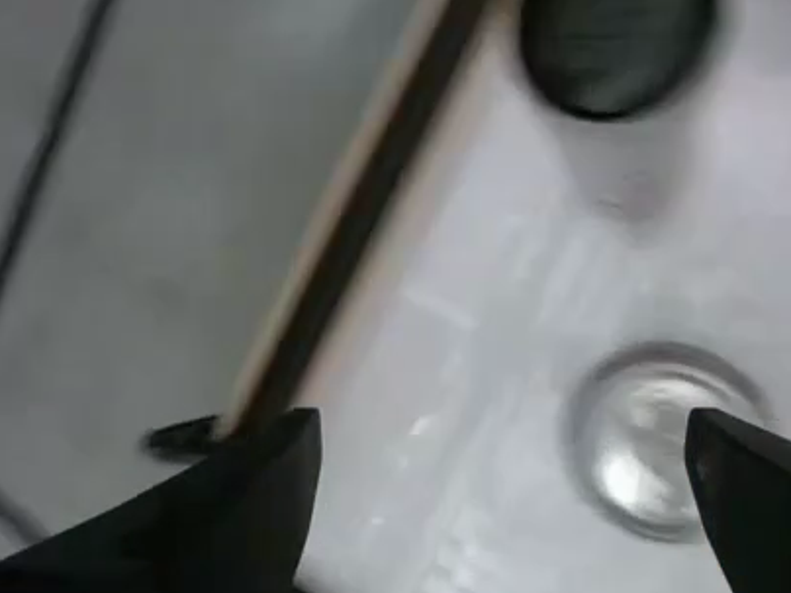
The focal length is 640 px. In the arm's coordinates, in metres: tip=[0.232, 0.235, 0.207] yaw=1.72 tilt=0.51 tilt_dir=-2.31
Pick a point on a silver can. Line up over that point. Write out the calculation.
Silver can: at (660, 441)
Going straight down, the gripper lands at: (608, 380)
Error right in the image ≈ 0.024 m
Error up in the image ≈ -0.029 m
Image right, in the arm's axes = (cos(yaw), sin(yaw)) = (cos(1.72), sin(1.72)) = (-0.149, 0.989)
Image up, in the arm's axes = (-sin(yaw), cos(yaw)) = (-0.989, -0.149)
Move = error right · image right + error up · image up = 0.024 · (-0.149, 0.989) + (-0.029) · (-0.989, -0.149) = (0.025, 0.028) m
Goal = tip + move = (0.232, 0.235) + (0.025, 0.028) = (0.257, 0.263) m
Distance to move = √(0.025² + 0.028²) = 0.038 m
Already lined up (within 0.02 m)? 0.038 ≥ 0.02, so no
